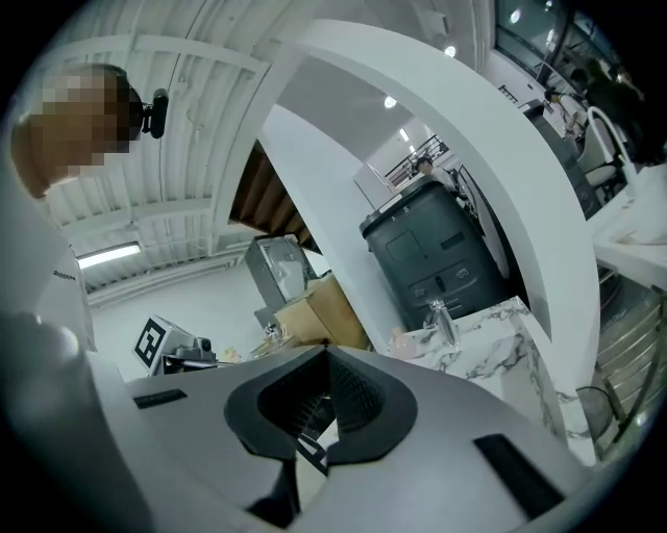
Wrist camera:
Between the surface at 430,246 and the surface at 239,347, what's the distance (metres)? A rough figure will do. 3.2
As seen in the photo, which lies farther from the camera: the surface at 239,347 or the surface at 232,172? surface at 239,347
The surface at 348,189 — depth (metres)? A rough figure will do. 1.6
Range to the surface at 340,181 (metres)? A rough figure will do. 1.6
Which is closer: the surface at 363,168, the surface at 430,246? surface at 430,246
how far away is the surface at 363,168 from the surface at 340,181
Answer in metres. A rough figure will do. 0.5
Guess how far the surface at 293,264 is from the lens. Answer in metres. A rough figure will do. 1.8
